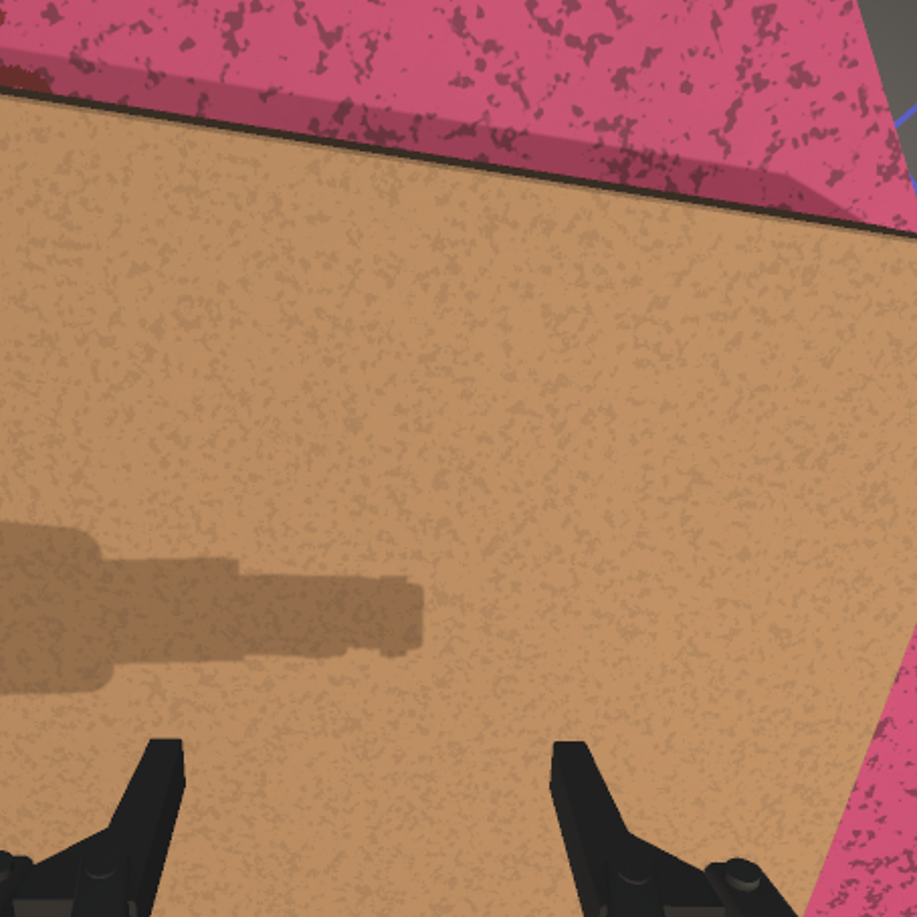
What's the distance to the surface at column 350, row 425 from the camera position? The surface at column 350, row 425 sits 18.9 centimetres from the camera.
What's the distance to the box at column 358, row 501 from the camera position? The box at column 358, row 501 sits 19.4 centimetres from the camera.
What's the distance to the surface at column 635, row 326 from the camera position? The surface at column 635, row 326 sits 18.4 centimetres from the camera.
